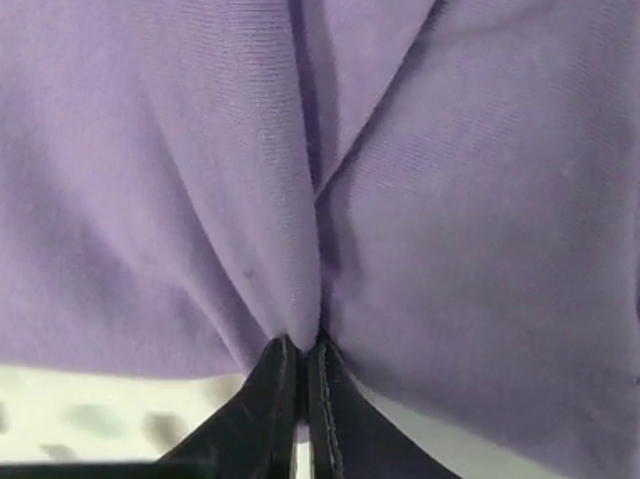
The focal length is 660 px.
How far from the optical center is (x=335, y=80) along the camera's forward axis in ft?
0.407

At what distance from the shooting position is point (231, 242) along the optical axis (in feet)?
0.460

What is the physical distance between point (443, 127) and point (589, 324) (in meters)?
0.044

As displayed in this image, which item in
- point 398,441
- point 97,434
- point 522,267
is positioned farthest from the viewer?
point 97,434

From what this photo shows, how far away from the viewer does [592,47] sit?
103mm

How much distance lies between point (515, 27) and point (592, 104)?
0.018 metres

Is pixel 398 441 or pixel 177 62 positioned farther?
pixel 177 62

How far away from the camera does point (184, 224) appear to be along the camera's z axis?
5.87 inches

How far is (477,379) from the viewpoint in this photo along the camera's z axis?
0.131m

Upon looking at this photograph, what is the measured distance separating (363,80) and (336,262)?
38 millimetres

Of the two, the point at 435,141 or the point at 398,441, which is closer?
the point at 398,441

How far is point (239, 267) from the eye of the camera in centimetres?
14.1

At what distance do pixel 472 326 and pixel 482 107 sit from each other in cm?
4.2

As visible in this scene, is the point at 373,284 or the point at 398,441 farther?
the point at 373,284

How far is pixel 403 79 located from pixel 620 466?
0.275 ft

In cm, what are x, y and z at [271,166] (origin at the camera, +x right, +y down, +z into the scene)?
(-0.9, -1.4, 12.6)

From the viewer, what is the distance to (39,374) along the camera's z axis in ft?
0.675

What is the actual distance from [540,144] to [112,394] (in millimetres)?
143

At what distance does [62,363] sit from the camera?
0.192 m

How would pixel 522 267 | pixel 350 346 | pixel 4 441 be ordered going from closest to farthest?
pixel 522 267 → pixel 350 346 → pixel 4 441

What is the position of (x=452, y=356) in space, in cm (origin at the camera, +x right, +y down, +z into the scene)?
(2.6, 2.4, 13.2)

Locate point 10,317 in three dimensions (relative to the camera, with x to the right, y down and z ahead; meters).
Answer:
(-0.091, 0.023, 0.191)

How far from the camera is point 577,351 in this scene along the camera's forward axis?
0.394 feet
